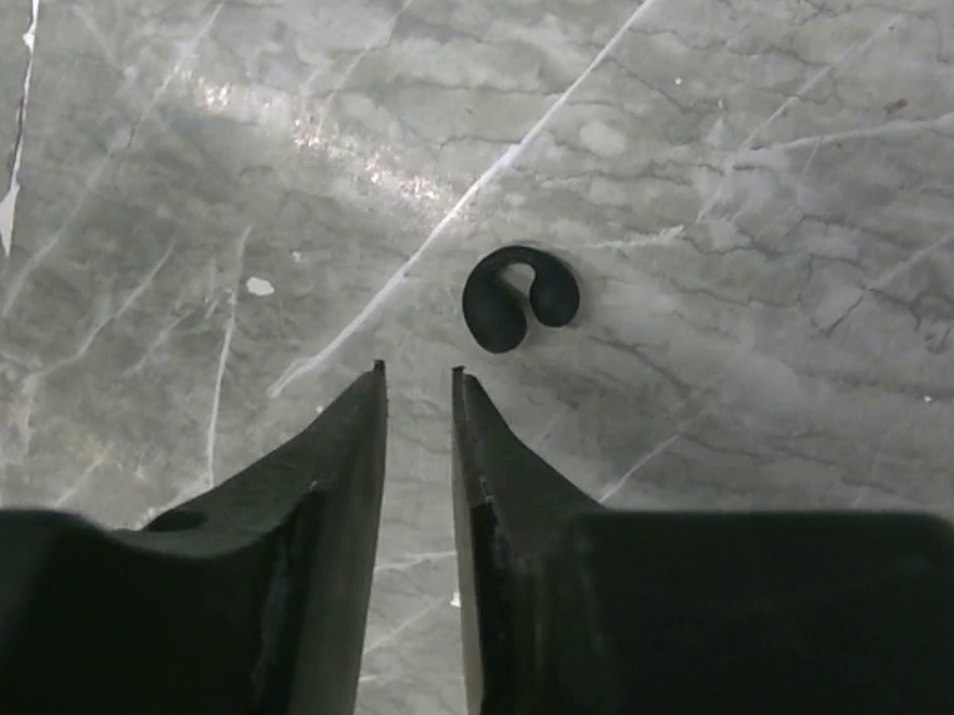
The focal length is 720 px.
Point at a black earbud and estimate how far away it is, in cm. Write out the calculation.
Pixel: (492, 308)
Edges: (465, 317), (568, 270)
Size in pixels = sqrt((568 - 465)**2 + (317 - 270)**2) = 113 px
Physical size ~ 2.6 cm
Depth = focal length * physical size / size in pixels = 720 * 2.6 / 113 = 16.6 cm
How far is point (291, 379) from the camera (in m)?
0.202
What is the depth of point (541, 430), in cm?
18.3
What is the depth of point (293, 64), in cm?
17.4
